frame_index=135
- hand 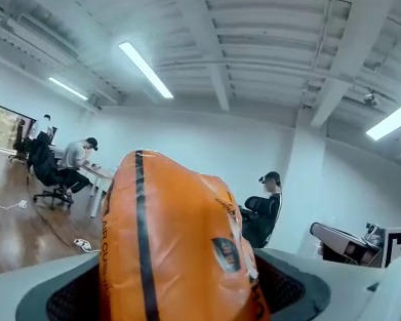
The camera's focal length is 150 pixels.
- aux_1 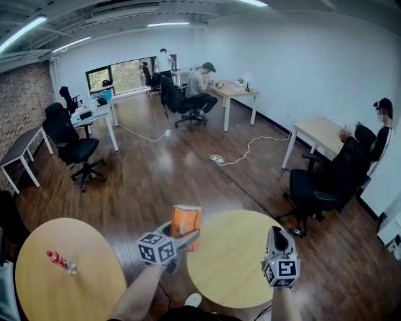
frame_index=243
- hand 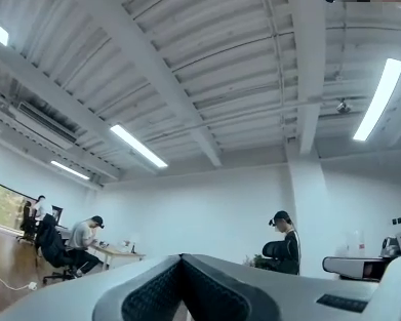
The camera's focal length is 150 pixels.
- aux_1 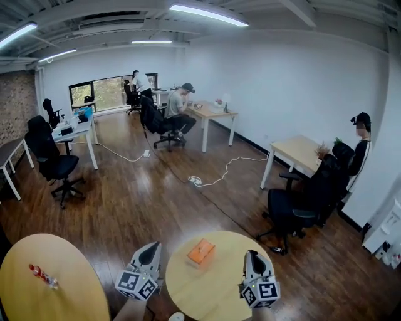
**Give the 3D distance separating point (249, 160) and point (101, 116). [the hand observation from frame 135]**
4.25 m

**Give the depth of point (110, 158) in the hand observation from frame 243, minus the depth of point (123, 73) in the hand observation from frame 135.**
0.80 m

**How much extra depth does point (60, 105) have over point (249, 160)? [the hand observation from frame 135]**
0.83 m

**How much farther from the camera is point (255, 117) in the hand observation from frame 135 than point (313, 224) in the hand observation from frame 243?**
0.81 m

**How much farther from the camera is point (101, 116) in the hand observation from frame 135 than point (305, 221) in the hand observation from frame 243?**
2.10 m

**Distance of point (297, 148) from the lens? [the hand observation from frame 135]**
2.29 m

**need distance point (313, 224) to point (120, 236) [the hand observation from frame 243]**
3.98 m

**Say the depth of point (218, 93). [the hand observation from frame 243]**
1.99 m

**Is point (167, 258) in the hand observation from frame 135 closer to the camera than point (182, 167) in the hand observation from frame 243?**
yep

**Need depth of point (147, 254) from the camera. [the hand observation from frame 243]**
2.81 m

